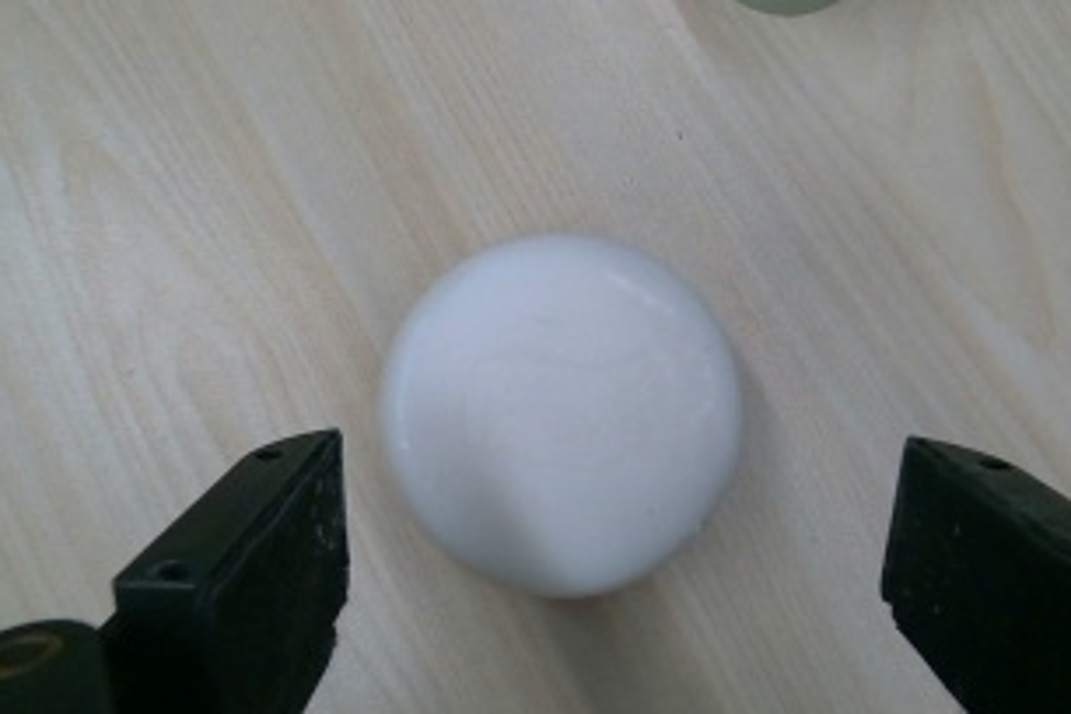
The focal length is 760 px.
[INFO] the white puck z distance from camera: 132 mm.
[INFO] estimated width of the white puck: 62 mm.
